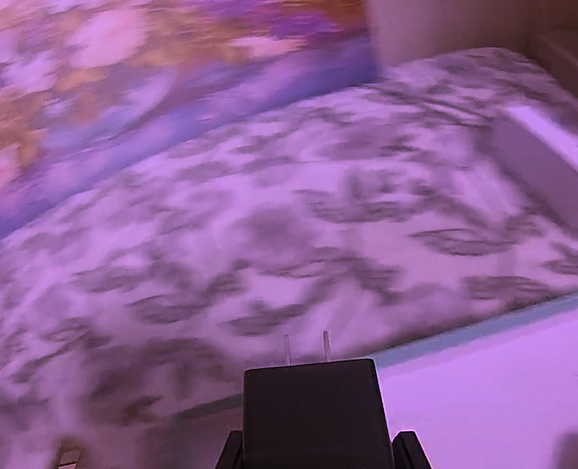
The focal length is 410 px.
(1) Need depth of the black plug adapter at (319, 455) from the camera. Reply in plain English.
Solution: It's roughly 9.1 centimeters from the lens.
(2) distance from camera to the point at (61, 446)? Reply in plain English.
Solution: 24.0 centimeters or so.
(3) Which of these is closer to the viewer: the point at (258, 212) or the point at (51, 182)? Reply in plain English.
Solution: The point at (258, 212) is closest.
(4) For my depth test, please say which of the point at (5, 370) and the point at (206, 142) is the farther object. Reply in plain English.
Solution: The point at (206, 142) sits farther back.
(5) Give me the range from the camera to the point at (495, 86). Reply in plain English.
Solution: 37.8 centimeters from the camera.
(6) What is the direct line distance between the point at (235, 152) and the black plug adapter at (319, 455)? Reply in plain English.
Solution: I'd say 33.1 centimeters.
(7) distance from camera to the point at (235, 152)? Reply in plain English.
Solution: Estimated at 38.7 centimeters.
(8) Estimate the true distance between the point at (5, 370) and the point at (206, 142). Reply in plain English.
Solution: I'd say 29.9 centimeters.
